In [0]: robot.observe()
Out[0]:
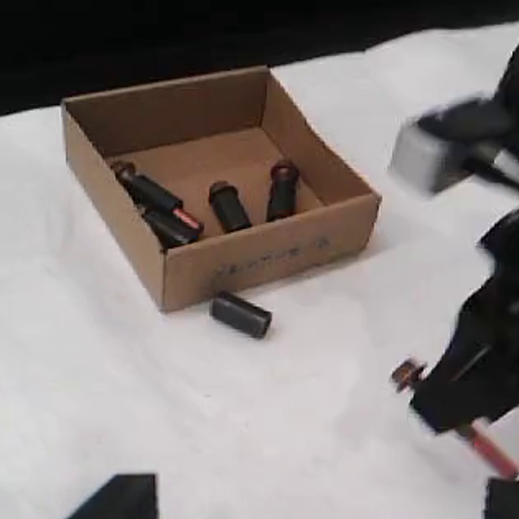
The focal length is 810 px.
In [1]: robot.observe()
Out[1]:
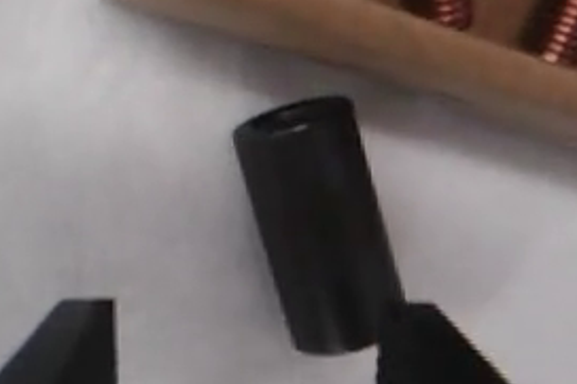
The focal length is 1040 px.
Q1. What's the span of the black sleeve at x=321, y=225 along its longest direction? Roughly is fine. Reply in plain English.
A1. The longest measurement of the black sleeve at x=321, y=225 is around 36 millimeters.

